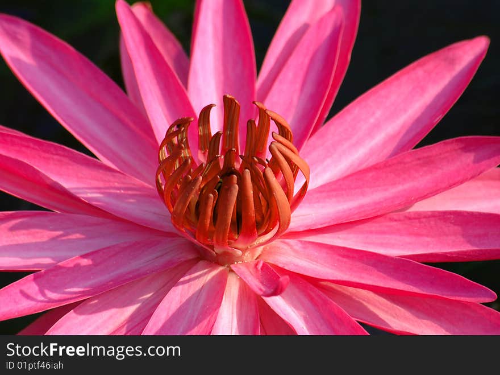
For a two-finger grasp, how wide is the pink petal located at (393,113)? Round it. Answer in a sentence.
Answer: Width-wise, the pink petal located at (393,113) comes in at 2 centimetres.
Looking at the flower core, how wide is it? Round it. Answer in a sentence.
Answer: A gripper closing on the flower core needs an opening of about 5 centimetres.
